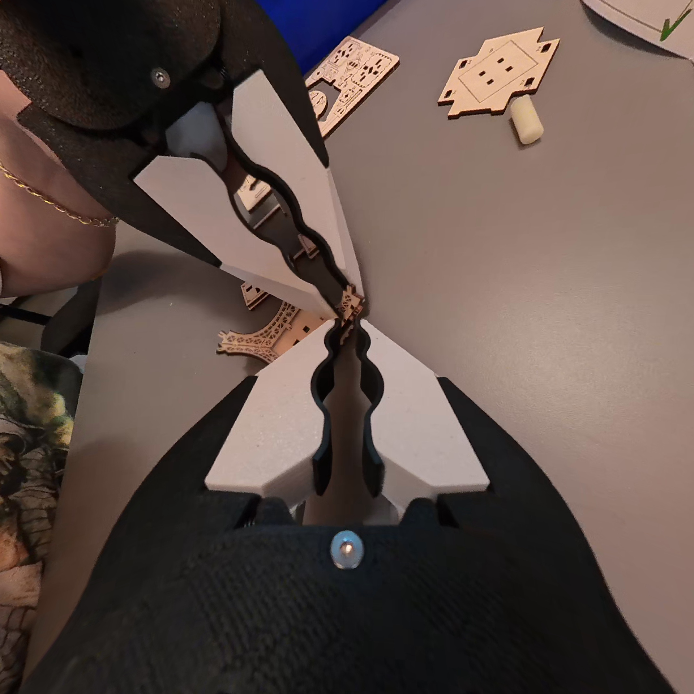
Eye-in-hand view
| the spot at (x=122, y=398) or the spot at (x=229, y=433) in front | spot at (x=229, y=433) |
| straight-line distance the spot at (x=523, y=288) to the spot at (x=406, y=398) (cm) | 8.9 |
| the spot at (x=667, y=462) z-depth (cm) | 9.5 |
